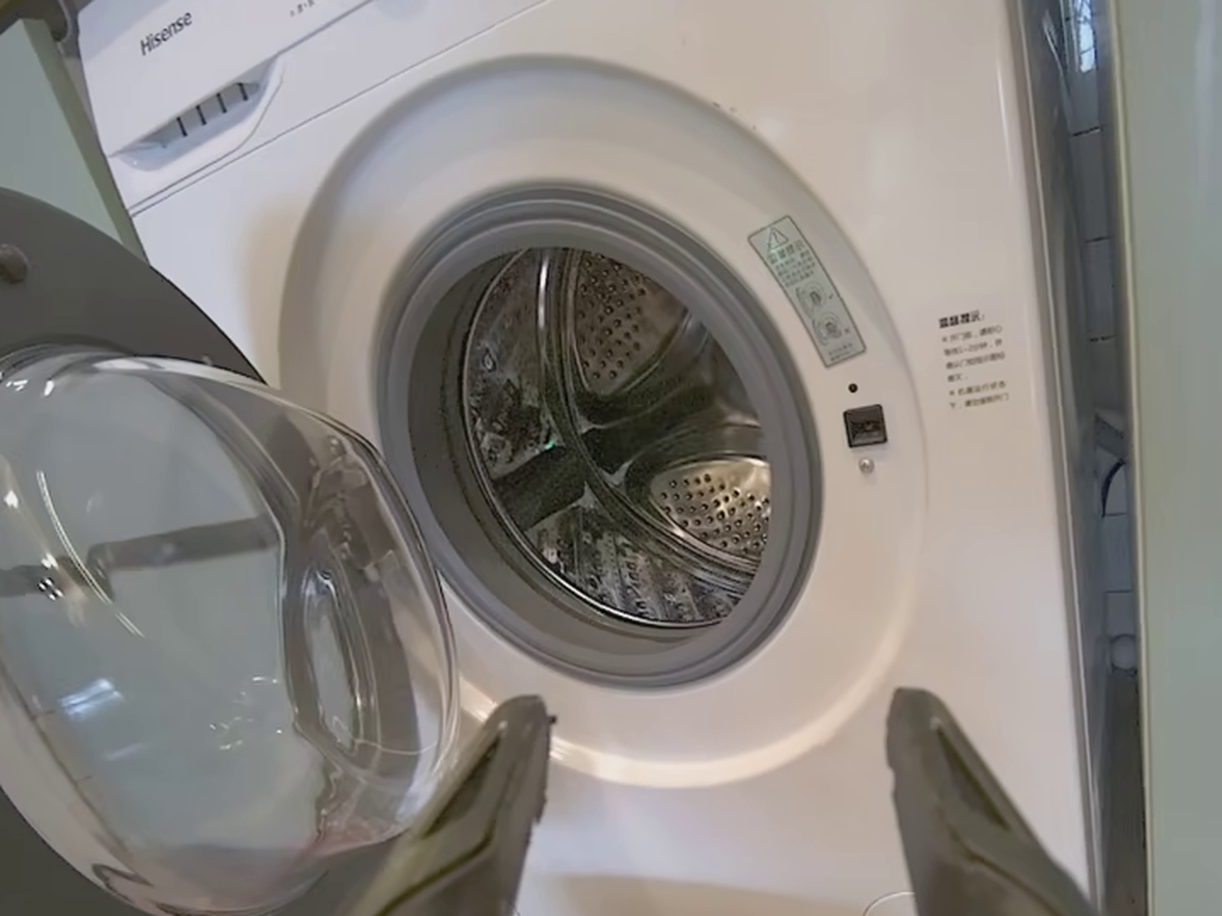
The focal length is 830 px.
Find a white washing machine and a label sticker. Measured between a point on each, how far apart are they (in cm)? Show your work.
White washing machine: pixel (611, 223), depth ≈ 46.9 cm
Label sticker: pixel (784, 254), depth ≈ 44.4 cm
Difference in the image plane ≈ 9.9 cm
Depth difference = 46.9 − 44.4 = 2.5 cm
Straight-line distance = √(difference in the image plane² + depth difference²) = √(9.9² + 2.5²) = 10.2 cm
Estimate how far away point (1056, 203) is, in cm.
38.2
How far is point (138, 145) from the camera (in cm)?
55.4
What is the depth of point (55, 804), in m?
0.327
